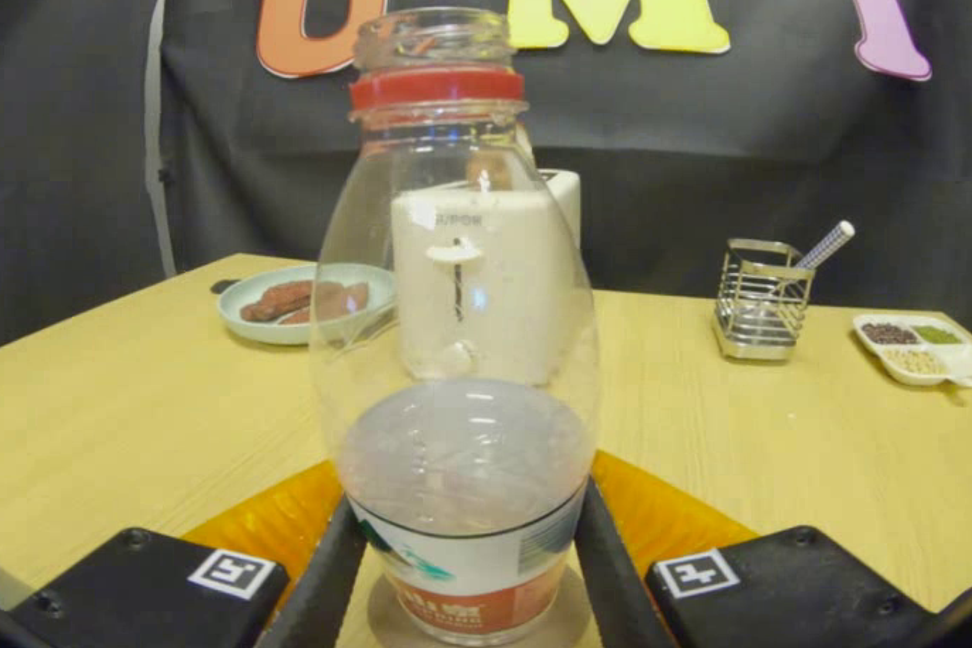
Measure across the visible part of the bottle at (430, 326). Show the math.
Real size ~ 6.0 cm
Edges: (313, 326), (594, 326)
Size in pixels = 594 - 313 = 281 px
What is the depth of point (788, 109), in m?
0.464
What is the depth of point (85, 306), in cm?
72.0
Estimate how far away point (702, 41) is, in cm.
48.6
